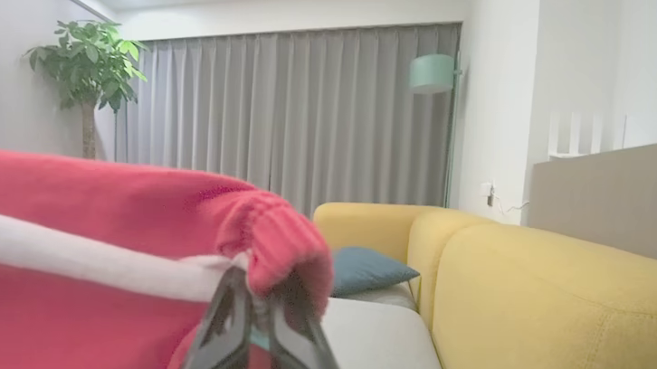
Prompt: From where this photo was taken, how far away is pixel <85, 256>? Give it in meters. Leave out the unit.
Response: 0.095

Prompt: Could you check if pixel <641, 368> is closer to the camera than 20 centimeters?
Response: no

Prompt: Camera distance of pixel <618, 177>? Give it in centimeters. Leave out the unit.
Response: 115.1

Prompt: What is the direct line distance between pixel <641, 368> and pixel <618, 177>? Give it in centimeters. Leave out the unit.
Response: 75.2

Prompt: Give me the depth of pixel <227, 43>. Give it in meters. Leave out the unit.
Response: 4.060

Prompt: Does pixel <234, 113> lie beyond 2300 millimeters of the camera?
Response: yes

